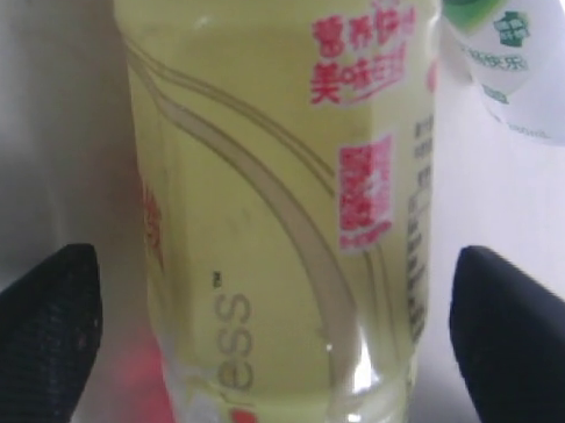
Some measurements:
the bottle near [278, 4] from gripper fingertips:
2.5 inches
